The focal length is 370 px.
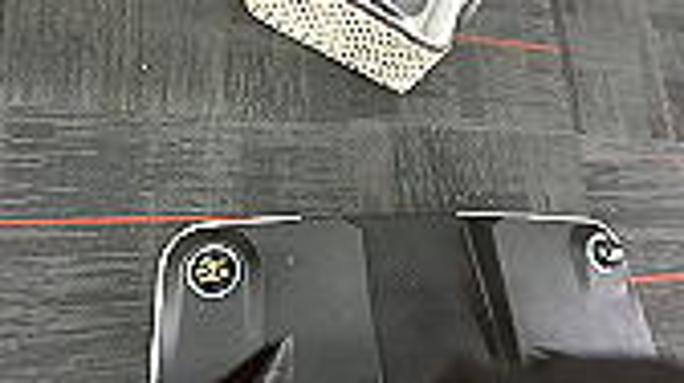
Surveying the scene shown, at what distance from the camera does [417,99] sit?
0.84m

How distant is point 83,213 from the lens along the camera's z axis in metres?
0.60

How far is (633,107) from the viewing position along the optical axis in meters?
1.04

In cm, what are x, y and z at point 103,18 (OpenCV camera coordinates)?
(-43.1, -33.9, 66.9)

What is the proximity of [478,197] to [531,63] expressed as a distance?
16.69 inches

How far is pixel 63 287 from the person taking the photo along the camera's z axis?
1.884 ft

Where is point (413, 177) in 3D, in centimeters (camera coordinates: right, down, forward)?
(16.5, -5.3, 79.4)

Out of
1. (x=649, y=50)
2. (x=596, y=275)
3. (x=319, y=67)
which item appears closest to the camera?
(x=596, y=275)

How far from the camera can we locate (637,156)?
1003 mm

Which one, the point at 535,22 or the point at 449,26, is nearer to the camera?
the point at 449,26

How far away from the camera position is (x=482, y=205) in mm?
831

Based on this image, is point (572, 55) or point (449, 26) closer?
point (449, 26)

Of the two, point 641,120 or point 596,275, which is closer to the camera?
point 596,275

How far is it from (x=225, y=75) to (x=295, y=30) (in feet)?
0.56

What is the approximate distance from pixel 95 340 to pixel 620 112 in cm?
134.6

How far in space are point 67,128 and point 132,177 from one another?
0.13 meters

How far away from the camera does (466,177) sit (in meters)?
0.83

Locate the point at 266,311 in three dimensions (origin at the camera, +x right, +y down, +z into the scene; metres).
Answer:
(-0.079, 0.123, 0.407)

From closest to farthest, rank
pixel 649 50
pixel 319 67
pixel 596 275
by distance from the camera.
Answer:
pixel 596 275 < pixel 319 67 < pixel 649 50

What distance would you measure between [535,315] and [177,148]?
2.084 ft

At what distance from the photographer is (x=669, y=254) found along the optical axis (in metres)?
0.97

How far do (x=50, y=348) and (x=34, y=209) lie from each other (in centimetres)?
21.9

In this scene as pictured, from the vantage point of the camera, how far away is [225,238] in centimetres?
41.4
